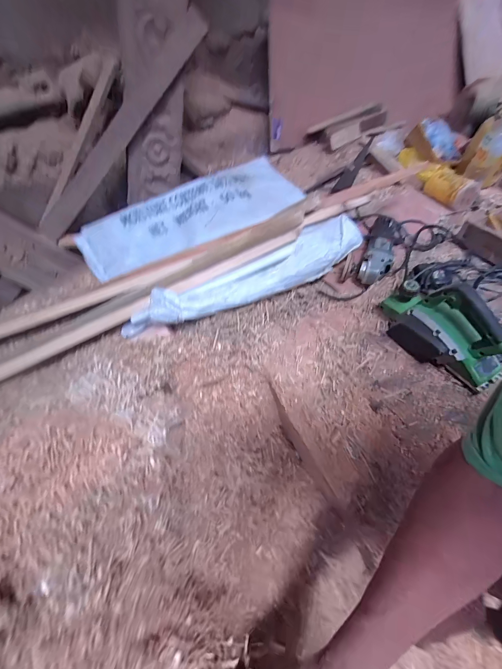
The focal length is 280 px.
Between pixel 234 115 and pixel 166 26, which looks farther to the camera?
pixel 234 115

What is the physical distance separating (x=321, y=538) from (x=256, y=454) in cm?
18.5

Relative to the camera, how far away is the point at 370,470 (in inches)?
18.80

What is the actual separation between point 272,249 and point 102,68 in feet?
1.92

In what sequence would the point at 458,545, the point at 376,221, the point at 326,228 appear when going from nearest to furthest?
the point at 458,545 → the point at 326,228 → the point at 376,221

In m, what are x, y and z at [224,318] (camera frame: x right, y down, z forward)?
(-0.059, -0.035, 0.626)

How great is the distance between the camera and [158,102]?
670 mm

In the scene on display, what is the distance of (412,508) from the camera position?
292mm

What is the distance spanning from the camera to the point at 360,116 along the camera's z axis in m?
1.02

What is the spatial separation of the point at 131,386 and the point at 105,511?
0.18 meters

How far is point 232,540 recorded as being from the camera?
18.86 inches

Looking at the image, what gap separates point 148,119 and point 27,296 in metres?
0.55

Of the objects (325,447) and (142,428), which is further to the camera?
(325,447)

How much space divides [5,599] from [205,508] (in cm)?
26.2

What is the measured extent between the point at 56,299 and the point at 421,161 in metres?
1.30

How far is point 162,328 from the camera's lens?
1.878 feet

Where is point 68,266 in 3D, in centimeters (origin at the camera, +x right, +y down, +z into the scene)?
(-53.1, -19.7, 80.5)

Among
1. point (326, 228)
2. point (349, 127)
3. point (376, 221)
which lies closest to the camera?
point (326, 228)

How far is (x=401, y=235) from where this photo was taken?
84.8 cm

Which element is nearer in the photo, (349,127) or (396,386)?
(396,386)

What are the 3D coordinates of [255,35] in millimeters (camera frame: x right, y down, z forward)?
(14, -906, 840)

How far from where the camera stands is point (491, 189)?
1.09 meters

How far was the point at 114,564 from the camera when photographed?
0.35 metres
